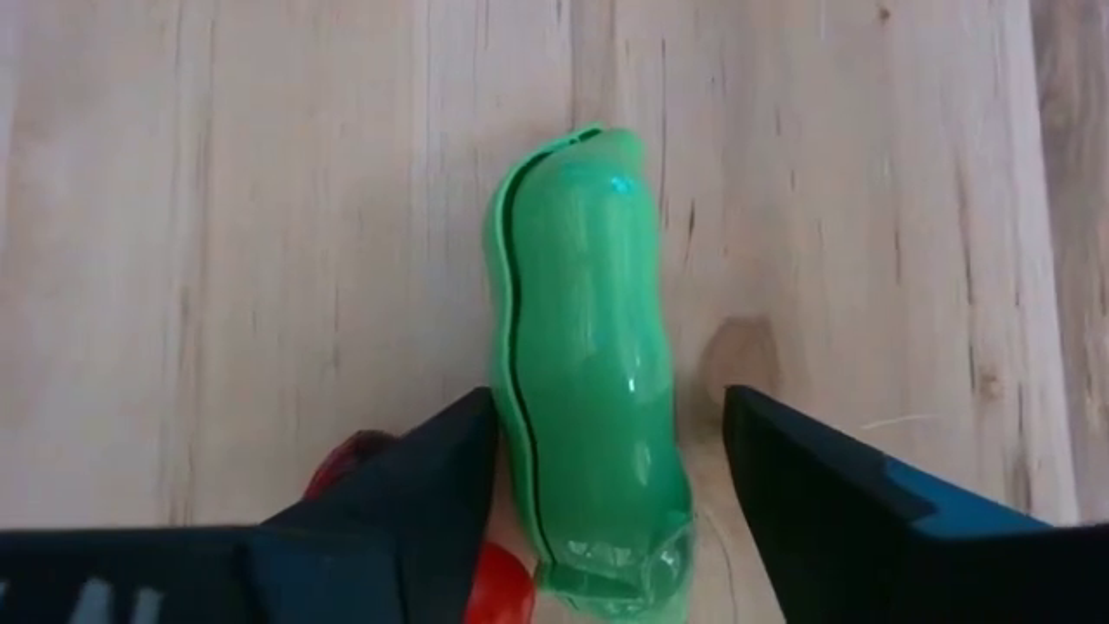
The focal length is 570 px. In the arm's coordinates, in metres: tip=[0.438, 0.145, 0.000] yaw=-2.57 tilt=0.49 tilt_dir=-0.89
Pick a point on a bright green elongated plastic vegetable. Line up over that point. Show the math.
Bright green elongated plastic vegetable: at (583, 370)
Spot straight below the gripper: (620, 410)
Gap right in the image ≈ -0.006 m
Gap up in the image ≈ 0.007 m
Image right, in the arm's axes = (cos(yaw), sin(yaw)) = (cos(-2.57), sin(-2.57)) = (-0.841, -0.541)
Image up, in the arm's axes = (-sin(yaw), cos(yaw)) = (0.541, -0.841)
Move = gap right × image right + gap up × image up = -0.006 × (-0.841, -0.541) + 0.007 × (0.541, -0.841) = (0.009, -0.003) m
Target = tip + move = (0.438, 0.145) + (0.009, -0.003) = (0.447, 0.142) m
Distance to move = √(0.009² + (-0.003)²) = 0.009 m
Lined up already (within 0.02 m)? 0.009 < 0.02, so yes
